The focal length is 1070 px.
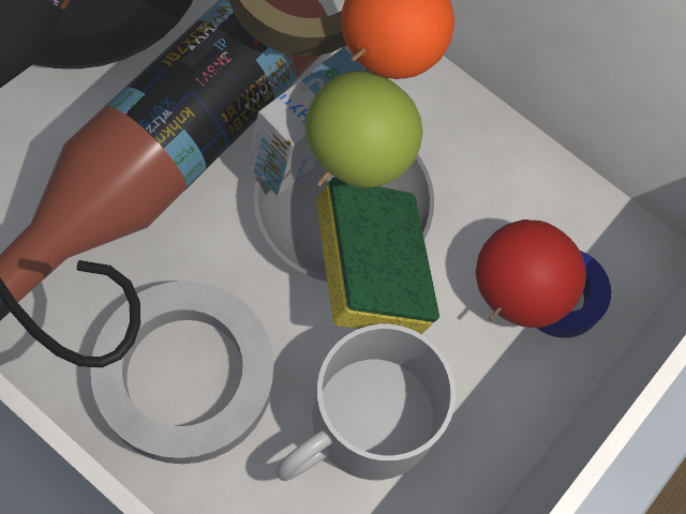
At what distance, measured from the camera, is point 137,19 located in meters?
0.78

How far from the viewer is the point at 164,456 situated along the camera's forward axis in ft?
2.17

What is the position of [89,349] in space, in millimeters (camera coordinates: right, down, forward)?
(-166, 61, 705)

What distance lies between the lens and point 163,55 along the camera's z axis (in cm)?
71.1

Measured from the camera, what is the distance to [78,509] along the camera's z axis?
67.3 cm

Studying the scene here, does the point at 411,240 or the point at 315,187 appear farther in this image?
the point at 315,187

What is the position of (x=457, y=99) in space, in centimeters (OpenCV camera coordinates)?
(8.4, -11.6, 78.6)

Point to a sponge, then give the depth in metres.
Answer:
(375, 257), 0.660 metres

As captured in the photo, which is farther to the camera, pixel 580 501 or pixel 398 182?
pixel 398 182

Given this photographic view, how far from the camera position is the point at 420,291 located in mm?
662

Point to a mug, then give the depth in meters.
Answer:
(376,405), 0.701 meters

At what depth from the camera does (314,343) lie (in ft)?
2.35

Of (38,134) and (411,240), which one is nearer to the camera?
(411,240)

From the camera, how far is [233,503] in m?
0.68

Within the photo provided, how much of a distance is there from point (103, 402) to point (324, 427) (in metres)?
0.14

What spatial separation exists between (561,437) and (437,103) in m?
0.26

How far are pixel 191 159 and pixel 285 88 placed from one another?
91 millimetres

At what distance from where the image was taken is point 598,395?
2.155 ft

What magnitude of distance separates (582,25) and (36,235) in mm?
362
